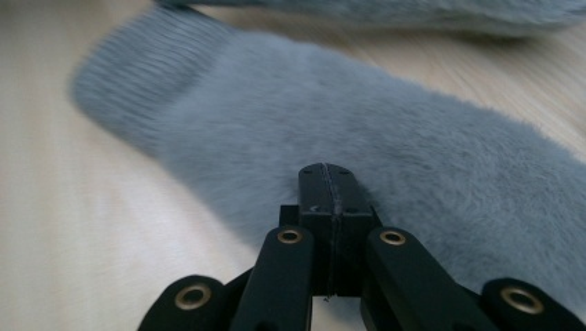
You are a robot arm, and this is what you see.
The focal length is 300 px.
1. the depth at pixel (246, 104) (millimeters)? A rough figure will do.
133
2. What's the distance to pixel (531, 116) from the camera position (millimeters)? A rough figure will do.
151
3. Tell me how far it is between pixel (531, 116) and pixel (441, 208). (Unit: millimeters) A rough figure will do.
96
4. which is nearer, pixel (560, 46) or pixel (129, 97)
pixel (129, 97)
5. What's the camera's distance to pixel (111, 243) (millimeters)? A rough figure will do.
143
